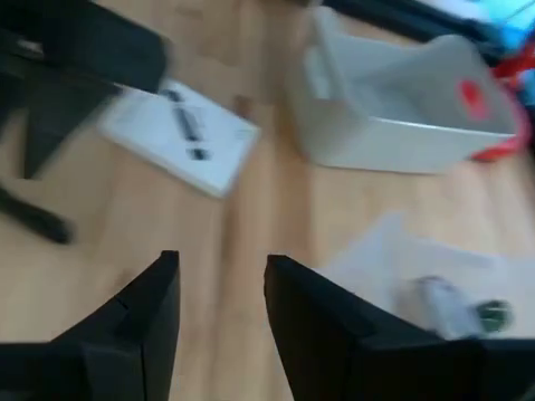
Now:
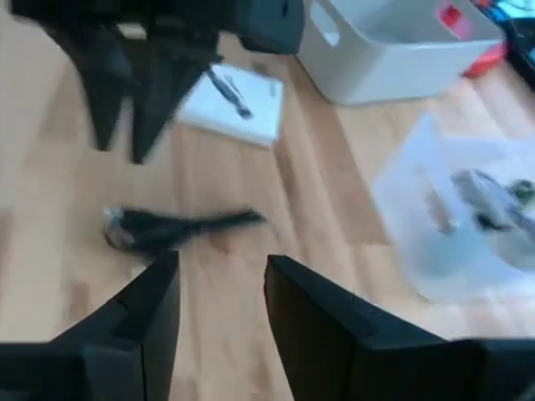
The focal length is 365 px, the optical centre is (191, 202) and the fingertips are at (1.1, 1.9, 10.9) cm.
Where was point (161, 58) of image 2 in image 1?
[52, 83]
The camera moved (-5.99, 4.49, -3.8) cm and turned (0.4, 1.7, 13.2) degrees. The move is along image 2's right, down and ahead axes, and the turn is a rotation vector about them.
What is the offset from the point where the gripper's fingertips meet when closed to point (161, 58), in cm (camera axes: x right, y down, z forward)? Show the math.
Same point in image 1: (52, 83)
Lens distortion: small
Corrected for the turn = (52, 83) rotated by (-0.4, -1.7, -13.2) degrees = (16, 121)
Disparity in x = 16 - 161 = -145 px
Pixels from centre = 16 - 191 = -175 px
Depth = (focal length * move right - pixels from centre * move ahead) / disparity = (365 * (-5.99) - (-175) * (-3.8)) / (-145) = (-2186.35 - 665) / (-145) = -2851.35 / (-145) = 19.7 cm
Right of the camera = (x - centre x) * depth / focal length = (161 - 191) * 19.7 / 365 = -1.6 cm
Down from the camera = (y - centre y) * depth / focal length = (58 - 202) * 19.7 / 365 = -7.8 cm
Offset = (right, down, depth) - fingertips = (-1.6, -7.8, 19.7) - (1.1, 1.9, 10.9) = (-2.7, -9.7, 8.8) cm
Is that point where the fingertips would close? no
